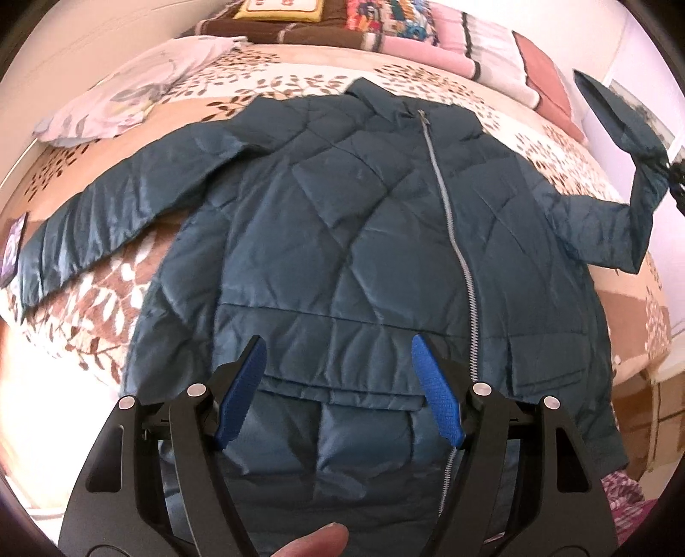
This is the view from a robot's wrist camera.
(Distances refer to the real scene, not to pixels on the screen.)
Q: Give an estimate of the distance between the spot at (x=393, y=280) and the spot at (x=448, y=484). No need to be exact. Write numbers in words.
A: nineteen centimetres
Q: I want to know how far the spot at (x=448, y=484) is from the camera. No need to be exact. Write numbers in words.
A: sixteen centimetres
Q: depth from camera for the spot at (x=372, y=455)
No need to be exact. Write numbers in words.
A: fifteen centimetres
Q: I want to know how far the spot at (x=333, y=134) is from the camera. No need to be exact. Write numbers in words.
A: twenty-nine centimetres
Q: In this picture, how far from the camera is the spot at (x=562, y=281)? No need to be exact. Write numbers in words.
A: twenty-three centimetres
Q: How far is the spot at (x=455, y=455) from me, looking through this camera? No need to be exact. Write numbers in words.
A: seventeen centimetres
Q: Distance of the spot at (x=388, y=320) from the lens? No need to be exact. Write numbers in words.
A: eighteen centimetres
